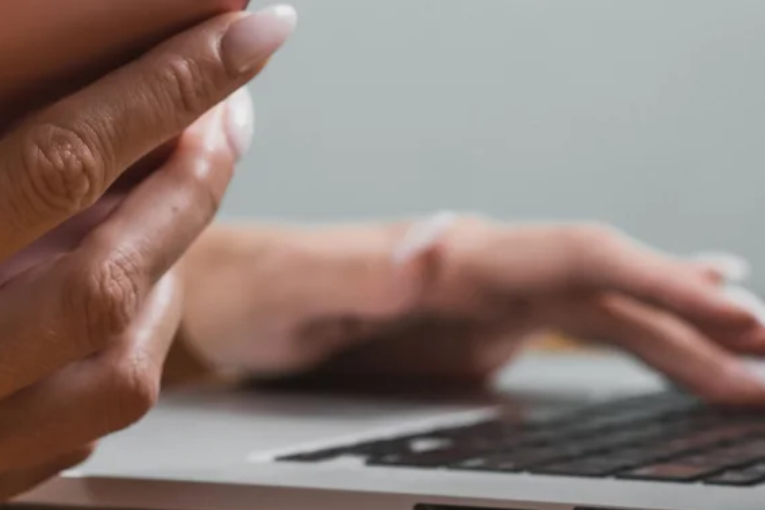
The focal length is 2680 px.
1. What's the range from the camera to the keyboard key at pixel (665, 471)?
53.4 centimetres from the camera.
